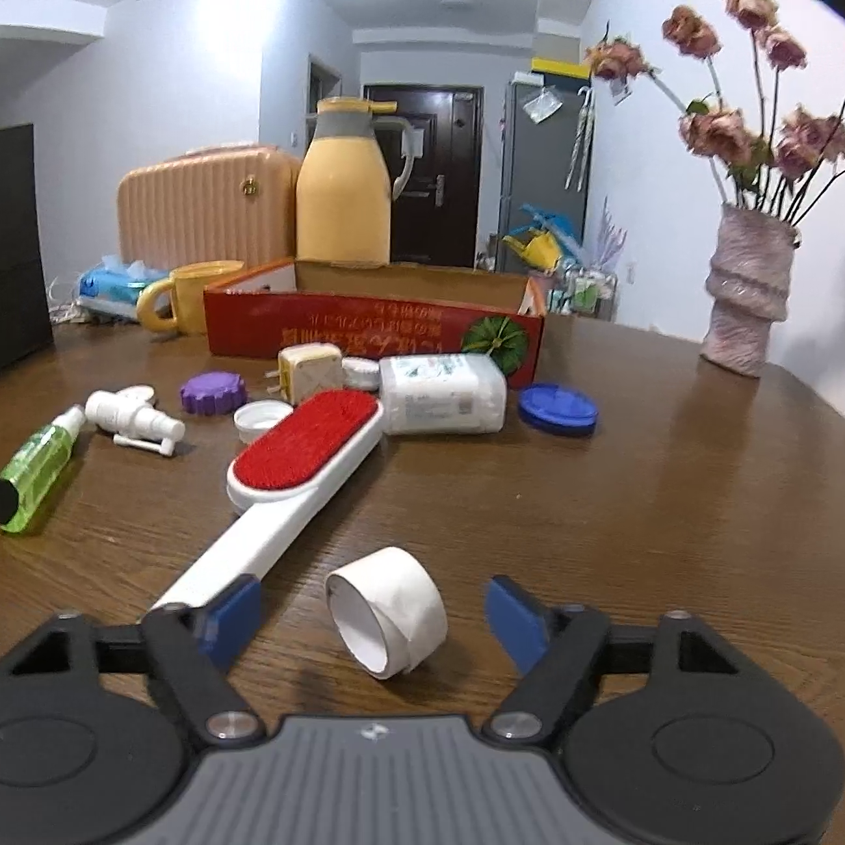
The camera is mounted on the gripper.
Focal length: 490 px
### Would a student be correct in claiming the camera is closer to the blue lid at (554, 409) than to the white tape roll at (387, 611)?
no

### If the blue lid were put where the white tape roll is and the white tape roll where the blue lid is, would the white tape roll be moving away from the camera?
yes

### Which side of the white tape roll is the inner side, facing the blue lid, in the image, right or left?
right

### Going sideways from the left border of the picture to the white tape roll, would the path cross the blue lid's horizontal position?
no

